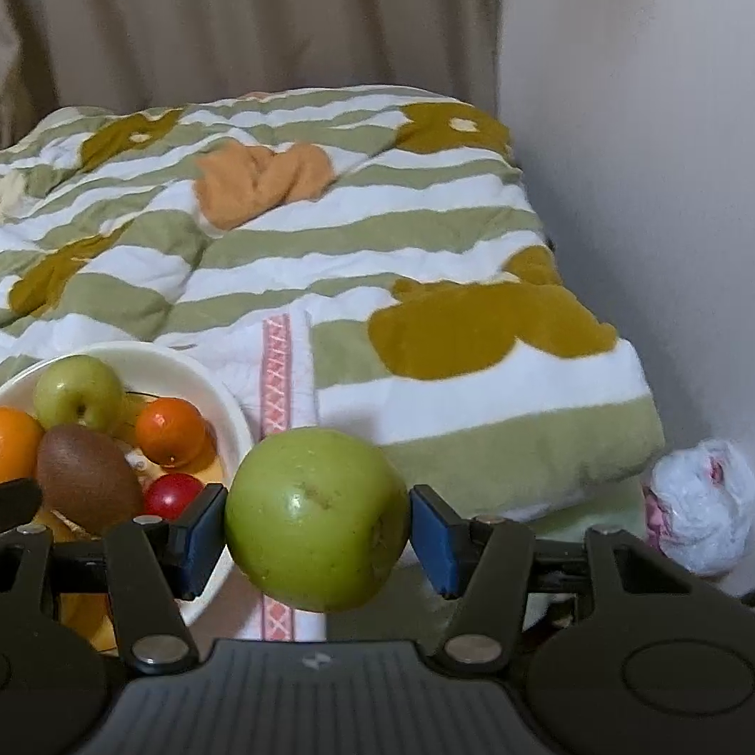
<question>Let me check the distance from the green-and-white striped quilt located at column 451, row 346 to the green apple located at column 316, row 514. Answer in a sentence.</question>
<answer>They're about 35.5 centimetres apart.</answer>
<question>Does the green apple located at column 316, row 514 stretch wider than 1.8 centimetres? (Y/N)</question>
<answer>Y.</answer>
